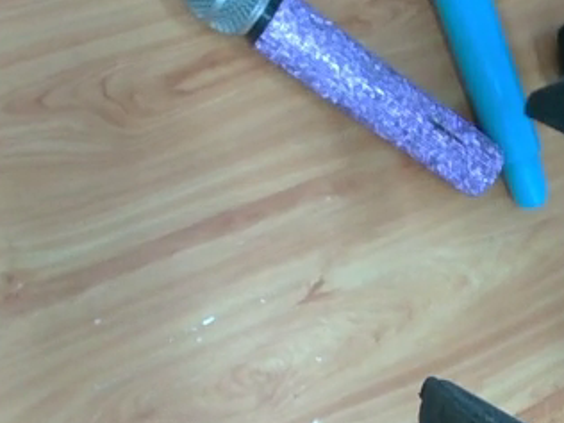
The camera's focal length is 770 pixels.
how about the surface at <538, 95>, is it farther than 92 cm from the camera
no
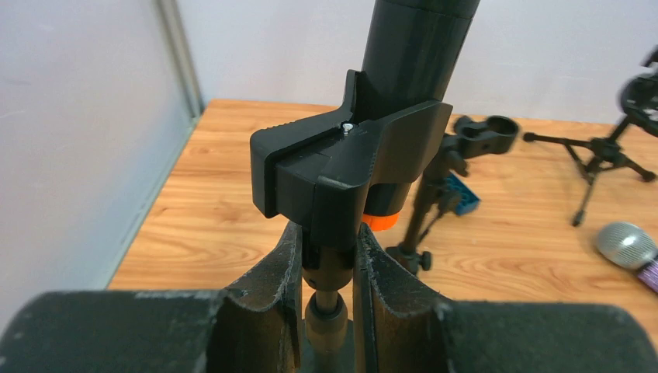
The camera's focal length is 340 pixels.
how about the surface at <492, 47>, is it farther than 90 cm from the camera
no
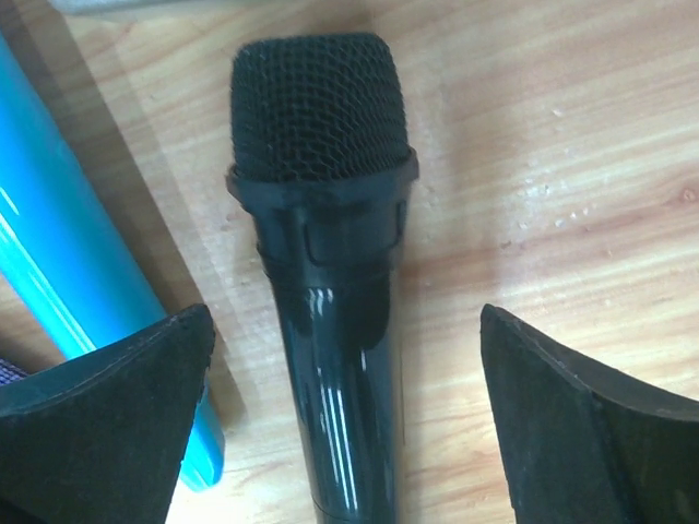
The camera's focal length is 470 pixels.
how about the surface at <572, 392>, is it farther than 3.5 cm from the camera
yes
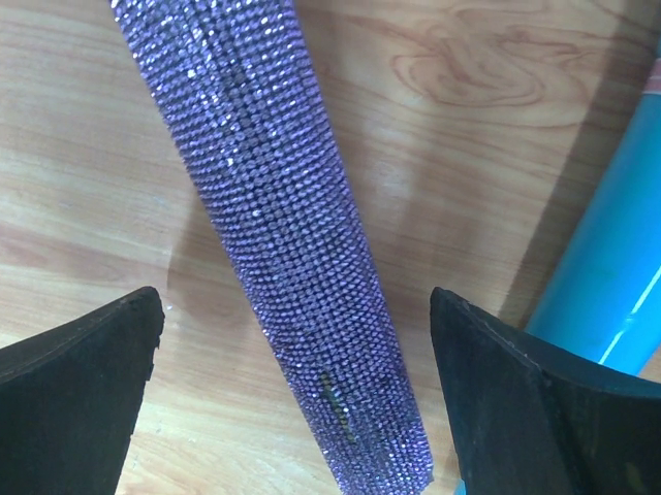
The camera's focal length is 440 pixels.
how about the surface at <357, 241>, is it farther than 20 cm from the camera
no
